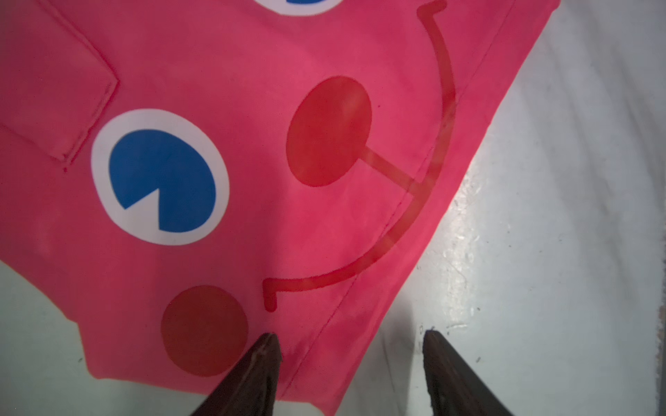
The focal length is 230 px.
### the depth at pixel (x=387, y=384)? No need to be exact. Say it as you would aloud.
one hundred five millimetres

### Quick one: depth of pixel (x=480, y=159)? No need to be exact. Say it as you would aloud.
one hundred two millimetres

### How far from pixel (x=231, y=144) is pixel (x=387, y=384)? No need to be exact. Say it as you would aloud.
one hundred twenty-one millimetres

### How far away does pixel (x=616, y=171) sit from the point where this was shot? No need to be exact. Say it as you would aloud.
one hundred three millimetres

